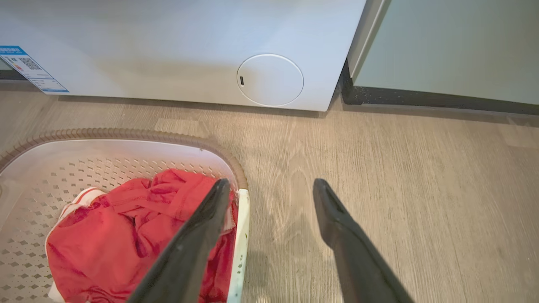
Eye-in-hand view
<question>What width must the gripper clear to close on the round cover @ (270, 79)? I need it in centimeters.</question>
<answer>10.8</answer>
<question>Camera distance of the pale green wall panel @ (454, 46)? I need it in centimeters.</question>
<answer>27.3</answer>
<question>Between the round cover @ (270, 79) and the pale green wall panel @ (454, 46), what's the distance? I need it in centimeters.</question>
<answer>26.3</answer>
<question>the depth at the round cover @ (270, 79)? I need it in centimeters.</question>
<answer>33.9</answer>
